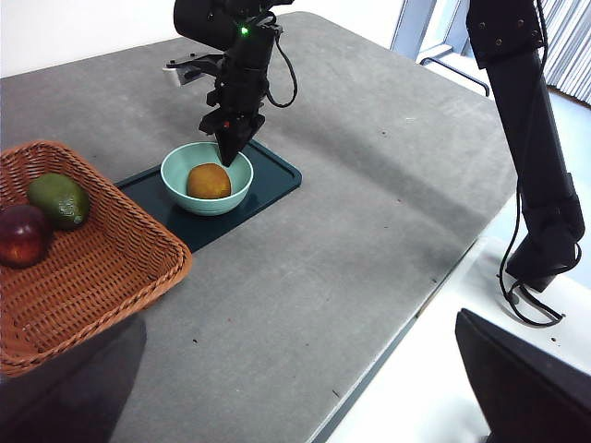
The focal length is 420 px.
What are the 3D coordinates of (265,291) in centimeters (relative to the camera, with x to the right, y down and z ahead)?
(-4.5, 8.5, 51.3)

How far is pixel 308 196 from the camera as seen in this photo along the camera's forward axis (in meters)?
0.654

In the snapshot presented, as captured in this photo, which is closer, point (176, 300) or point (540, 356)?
point (540, 356)

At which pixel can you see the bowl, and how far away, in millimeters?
(176, 180), 593 millimeters

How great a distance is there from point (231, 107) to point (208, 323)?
0.902 ft

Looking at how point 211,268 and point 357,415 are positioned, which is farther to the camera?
point 211,268

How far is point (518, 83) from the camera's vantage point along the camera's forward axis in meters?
0.476

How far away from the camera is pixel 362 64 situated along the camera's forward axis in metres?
1.043

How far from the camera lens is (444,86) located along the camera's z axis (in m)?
1.028

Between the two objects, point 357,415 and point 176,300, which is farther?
point 176,300

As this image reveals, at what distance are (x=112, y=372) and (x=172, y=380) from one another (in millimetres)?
347

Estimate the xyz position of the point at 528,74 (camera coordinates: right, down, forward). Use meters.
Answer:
(0.250, -0.164, 0.467)

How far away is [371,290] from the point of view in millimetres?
541

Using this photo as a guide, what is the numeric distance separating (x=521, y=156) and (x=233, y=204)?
37.0cm

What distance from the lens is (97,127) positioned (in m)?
0.689

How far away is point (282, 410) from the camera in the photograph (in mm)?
415

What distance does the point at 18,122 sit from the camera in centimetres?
66.4

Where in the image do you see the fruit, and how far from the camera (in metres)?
(208, 182), 0.563 metres

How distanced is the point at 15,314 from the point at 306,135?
0.524 meters
